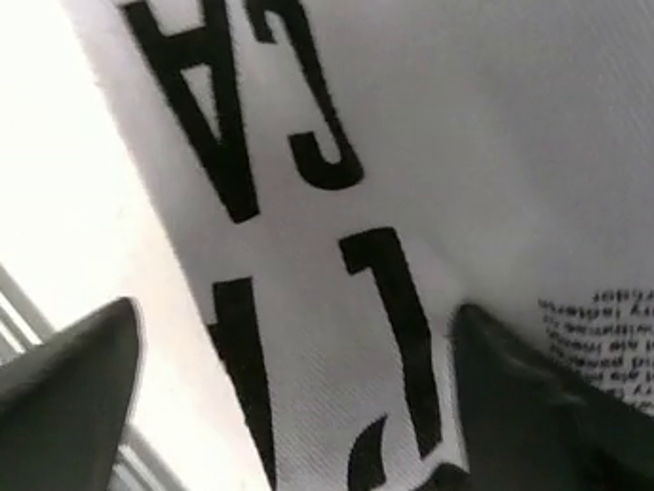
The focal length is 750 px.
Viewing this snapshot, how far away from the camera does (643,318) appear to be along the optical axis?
0.132m

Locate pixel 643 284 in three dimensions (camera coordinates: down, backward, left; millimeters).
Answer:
(7, -130, -56)

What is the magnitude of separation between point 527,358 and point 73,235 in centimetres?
18.0

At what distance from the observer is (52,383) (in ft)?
0.333

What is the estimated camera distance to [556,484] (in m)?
0.083

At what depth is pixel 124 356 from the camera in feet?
0.448

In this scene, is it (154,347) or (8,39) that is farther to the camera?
(154,347)

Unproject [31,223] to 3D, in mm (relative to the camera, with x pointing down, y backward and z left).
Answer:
(-8, -258, 103)

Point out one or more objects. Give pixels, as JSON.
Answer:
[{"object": "trousers", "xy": [478, 58]}]

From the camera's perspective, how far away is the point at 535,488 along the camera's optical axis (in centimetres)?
9.2

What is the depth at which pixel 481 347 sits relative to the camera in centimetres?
12.4

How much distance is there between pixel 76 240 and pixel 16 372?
0.152 metres

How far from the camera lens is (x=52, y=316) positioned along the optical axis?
0.289 m

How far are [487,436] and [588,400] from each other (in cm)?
2.7

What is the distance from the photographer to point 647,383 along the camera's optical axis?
137 millimetres
